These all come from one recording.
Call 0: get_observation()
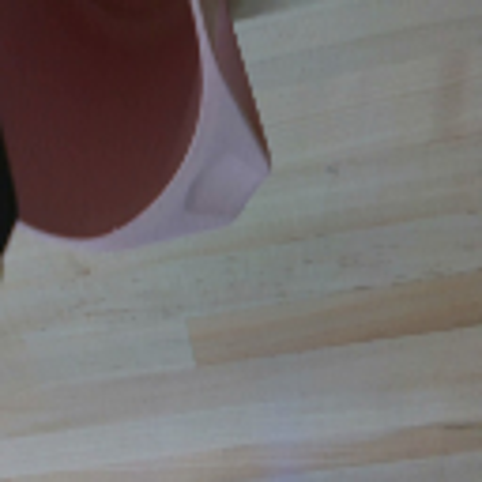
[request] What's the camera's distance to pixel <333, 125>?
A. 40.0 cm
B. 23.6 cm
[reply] B
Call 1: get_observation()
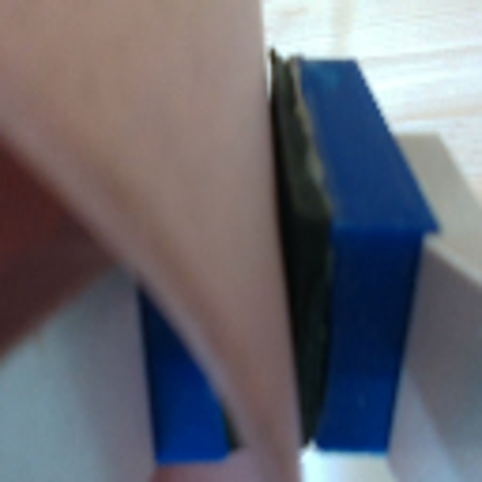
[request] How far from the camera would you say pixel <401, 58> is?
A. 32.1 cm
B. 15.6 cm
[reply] A
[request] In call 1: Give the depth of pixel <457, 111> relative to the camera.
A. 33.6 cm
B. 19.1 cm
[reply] A
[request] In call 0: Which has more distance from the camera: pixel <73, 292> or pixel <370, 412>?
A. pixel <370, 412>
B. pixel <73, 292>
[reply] A
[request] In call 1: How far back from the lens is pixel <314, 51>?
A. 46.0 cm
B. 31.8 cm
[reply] B
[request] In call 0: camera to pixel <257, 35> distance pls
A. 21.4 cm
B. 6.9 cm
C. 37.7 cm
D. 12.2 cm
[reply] A
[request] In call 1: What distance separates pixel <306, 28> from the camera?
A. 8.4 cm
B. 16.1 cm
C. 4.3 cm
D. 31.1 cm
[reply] D
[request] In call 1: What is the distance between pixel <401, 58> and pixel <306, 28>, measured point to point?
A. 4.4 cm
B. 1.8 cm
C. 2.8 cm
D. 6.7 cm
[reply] D
